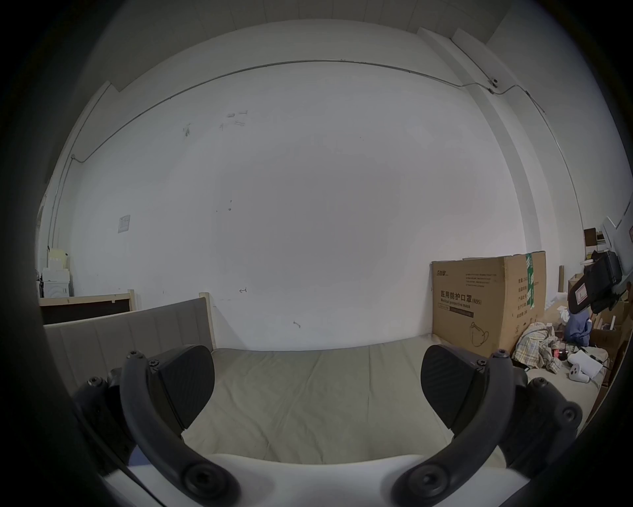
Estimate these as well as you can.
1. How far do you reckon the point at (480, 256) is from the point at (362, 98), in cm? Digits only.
165.4
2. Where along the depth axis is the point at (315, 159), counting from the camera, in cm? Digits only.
119.2
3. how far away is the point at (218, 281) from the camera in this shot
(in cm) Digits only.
113.0
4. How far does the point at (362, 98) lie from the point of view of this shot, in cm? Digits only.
123.9
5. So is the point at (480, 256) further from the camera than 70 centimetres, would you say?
Yes.
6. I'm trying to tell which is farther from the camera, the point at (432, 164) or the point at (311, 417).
point at (432, 164)
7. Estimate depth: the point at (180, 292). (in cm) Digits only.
112.2
